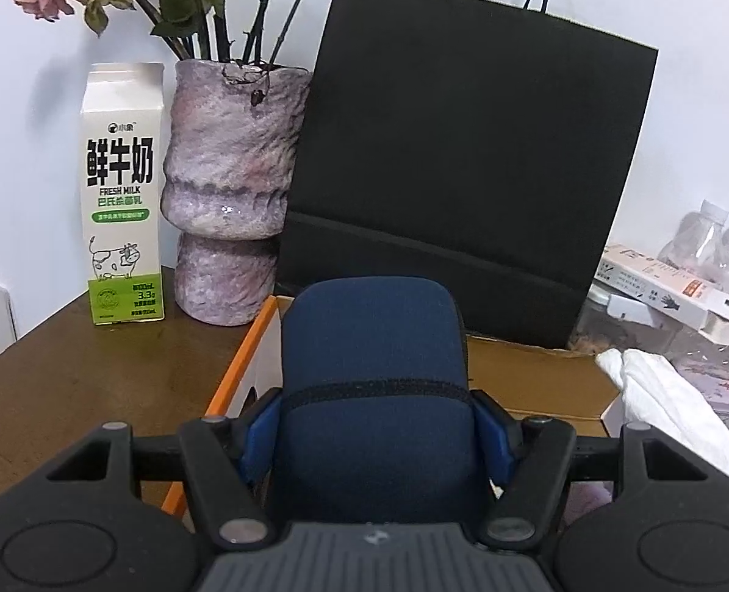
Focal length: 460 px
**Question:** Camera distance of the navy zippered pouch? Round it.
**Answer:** Roughly 13 cm.

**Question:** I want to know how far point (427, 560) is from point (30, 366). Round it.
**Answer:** Roughly 39 cm.

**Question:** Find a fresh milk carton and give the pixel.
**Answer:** (122, 197)

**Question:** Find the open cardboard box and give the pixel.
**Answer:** (253, 362)

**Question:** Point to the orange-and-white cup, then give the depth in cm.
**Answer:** Not in frame.

